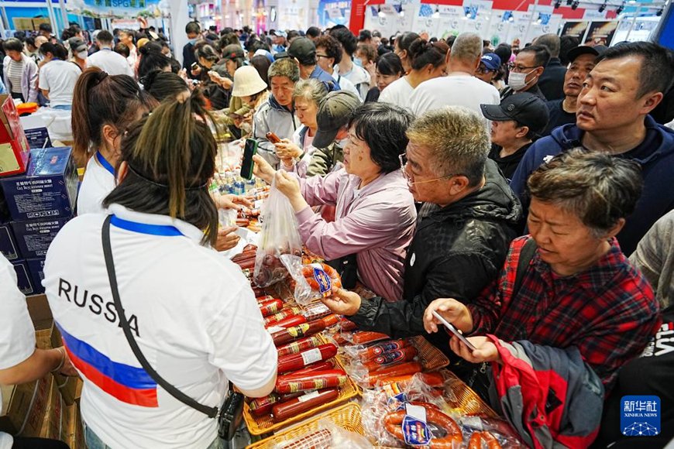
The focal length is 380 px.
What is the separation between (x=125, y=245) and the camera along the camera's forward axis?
97 cm

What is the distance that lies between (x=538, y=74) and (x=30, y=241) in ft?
15.6

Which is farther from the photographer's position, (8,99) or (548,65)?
(548,65)

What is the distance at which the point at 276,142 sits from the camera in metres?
2.84

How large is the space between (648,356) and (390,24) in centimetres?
1418

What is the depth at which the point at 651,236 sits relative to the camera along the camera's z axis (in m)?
1.57

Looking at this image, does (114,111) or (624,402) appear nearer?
(624,402)

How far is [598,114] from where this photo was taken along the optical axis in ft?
6.52

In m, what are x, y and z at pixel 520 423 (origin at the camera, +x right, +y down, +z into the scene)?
(0.66, 0.71, 1.35)

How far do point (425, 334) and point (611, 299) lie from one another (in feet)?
2.55

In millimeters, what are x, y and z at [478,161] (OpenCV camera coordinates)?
(598, -267, 1590)

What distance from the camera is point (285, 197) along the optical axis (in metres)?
2.12

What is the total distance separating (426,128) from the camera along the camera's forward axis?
161 cm

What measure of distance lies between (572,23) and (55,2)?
17716 millimetres

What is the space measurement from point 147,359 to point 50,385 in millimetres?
1481

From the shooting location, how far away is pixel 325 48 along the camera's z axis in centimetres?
517

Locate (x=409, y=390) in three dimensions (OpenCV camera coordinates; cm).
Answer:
(31, 70, 159)

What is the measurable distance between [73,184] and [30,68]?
6640mm

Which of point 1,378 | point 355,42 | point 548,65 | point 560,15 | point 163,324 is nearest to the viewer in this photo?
point 163,324

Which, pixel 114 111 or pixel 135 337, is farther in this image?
pixel 114 111

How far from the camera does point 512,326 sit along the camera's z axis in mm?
1547

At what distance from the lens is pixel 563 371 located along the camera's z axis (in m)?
1.28

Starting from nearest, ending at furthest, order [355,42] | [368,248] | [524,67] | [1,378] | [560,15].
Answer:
[1,378] < [368,248] < [524,67] < [355,42] < [560,15]
